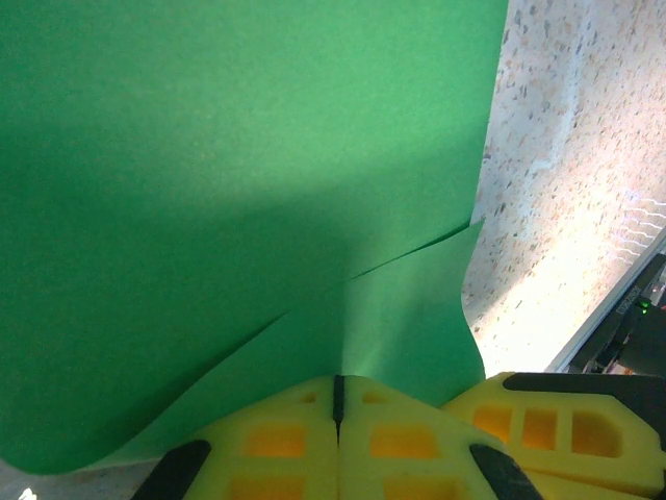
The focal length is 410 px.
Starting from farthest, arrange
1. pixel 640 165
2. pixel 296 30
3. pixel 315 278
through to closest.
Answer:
1. pixel 640 165
2. pixel 315 278
3. pixel 296 30

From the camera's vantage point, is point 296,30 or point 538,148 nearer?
point 296,30

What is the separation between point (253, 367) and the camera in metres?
0.072

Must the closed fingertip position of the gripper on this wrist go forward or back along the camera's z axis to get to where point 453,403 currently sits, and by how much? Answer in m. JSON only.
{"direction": "forward", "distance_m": 0.023}

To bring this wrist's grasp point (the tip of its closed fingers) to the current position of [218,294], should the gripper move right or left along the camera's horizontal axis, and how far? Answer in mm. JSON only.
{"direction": "left", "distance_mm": 19}

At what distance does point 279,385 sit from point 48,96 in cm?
6.0

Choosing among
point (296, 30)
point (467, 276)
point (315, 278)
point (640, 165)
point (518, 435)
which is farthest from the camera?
point (640, 165)

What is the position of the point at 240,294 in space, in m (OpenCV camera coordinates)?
(-0.015, 0.007, 0.065)

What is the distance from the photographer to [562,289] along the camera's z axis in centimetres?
20.5

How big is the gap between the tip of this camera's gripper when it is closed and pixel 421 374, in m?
0.035

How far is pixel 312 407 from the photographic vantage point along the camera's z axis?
74 mm

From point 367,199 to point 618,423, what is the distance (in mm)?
78

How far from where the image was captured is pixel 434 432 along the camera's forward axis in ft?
0.217

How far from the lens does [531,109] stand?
0.353 feet

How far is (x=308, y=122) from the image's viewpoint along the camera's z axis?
6.1cm

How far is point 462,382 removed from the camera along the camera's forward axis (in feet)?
0.398

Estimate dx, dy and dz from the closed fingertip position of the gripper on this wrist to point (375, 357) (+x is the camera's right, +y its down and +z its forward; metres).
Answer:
(0.009, -0.007, 0.007)

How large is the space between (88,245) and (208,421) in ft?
0.121

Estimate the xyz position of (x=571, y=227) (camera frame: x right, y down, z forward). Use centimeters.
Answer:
(10.3, -0.9, 17.4)

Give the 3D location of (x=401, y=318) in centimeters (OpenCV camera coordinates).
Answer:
(1.7, 1.7, 10.1)

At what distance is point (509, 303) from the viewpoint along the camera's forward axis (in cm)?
15.8

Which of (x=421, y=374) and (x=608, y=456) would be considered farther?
(x=421, y=374)

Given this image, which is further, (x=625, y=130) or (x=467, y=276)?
(x=625, y=130)

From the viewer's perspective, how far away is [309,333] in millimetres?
80

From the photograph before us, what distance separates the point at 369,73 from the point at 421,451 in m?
0.064

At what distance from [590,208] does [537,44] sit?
4.46 inches
